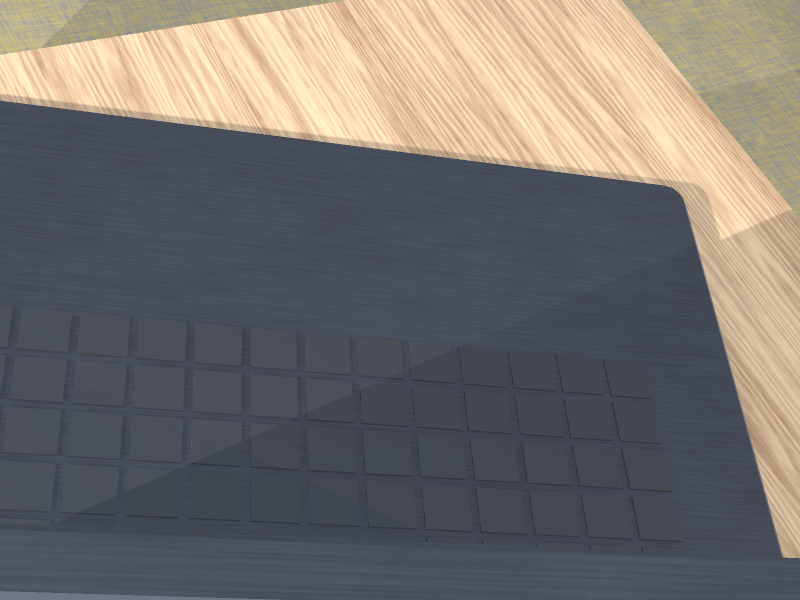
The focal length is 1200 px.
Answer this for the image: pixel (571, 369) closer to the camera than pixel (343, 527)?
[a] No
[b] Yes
[a] No
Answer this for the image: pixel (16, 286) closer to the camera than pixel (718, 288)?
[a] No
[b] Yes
[b] Yes
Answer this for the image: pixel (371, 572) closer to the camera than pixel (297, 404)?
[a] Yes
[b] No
[a] Yes
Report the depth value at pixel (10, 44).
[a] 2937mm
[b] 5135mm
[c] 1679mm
[c] 1679mm
